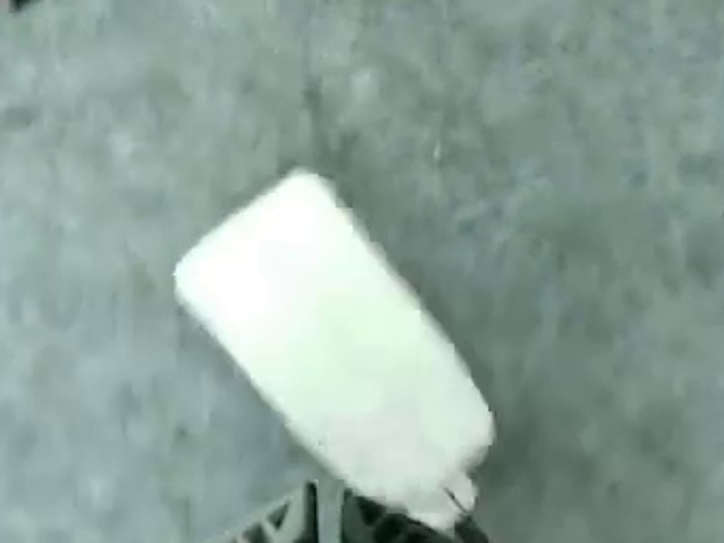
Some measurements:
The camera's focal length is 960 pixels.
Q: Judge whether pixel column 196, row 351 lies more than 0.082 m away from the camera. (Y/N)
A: Y
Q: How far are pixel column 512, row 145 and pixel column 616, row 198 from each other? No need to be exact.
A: 0.02 m
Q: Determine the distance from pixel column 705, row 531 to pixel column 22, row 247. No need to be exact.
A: 0.13 m
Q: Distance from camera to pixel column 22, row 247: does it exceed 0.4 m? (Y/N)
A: N
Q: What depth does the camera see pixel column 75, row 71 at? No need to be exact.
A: 0.17 m
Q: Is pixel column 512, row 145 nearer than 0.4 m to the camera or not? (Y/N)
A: Y
